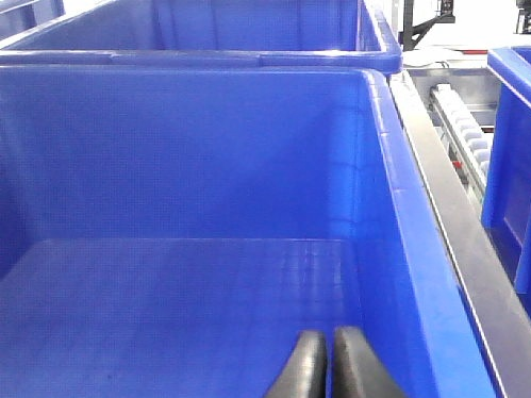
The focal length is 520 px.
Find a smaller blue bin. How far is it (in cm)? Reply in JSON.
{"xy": [249, 32], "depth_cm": 83.8}
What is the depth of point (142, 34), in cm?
76.3
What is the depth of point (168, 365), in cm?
35.4
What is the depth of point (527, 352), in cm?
33.8
